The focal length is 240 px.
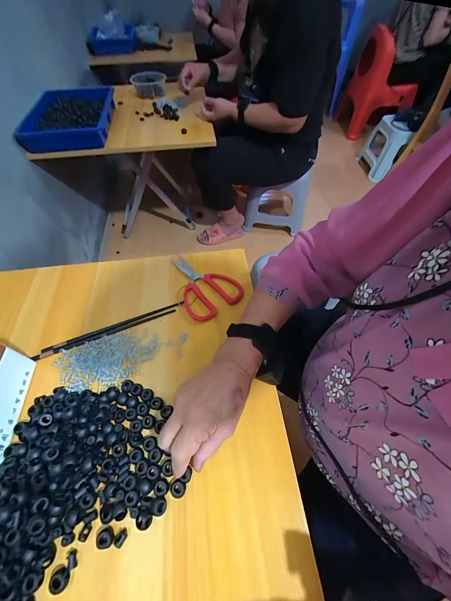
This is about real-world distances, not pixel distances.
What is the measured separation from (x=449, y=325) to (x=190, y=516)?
0.327 meters

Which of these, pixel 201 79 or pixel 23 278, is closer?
pixel 23 278

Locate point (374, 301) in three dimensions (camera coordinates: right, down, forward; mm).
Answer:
(170, 2, 277)

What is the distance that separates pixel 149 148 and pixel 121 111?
1.174 feet

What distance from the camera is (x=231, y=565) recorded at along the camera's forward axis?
0.840 ft

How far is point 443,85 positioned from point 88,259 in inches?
69.66

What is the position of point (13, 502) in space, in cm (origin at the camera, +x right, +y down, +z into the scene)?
(-23.2, 22.1, 26.5)

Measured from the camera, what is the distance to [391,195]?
0.238 metres

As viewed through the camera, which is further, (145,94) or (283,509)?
(145,94)

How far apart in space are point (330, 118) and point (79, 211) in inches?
83.52

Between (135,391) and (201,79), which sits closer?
(135,391)

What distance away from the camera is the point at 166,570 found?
0.256 meters

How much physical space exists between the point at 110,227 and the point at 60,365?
3.704ft

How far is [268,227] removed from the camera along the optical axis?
1315 millimetres

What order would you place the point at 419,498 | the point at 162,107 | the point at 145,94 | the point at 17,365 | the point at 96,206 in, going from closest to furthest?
the point at 419,498 < the point at 17,365 < the point at 162,107 < the point at 145,94 < the point at 96,206

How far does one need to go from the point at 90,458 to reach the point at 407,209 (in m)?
0.438

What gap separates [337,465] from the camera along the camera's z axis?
12.80 inches

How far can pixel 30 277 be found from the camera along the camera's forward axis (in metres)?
0.481

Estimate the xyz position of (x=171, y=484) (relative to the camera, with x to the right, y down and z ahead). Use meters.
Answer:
(-0.064, 0.219, 0.289)

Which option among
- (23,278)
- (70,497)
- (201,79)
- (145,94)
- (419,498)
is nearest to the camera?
(419,498)

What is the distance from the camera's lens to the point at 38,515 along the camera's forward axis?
0.257 meters

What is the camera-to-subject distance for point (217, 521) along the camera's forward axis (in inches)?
10.91

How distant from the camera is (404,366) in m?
0.221
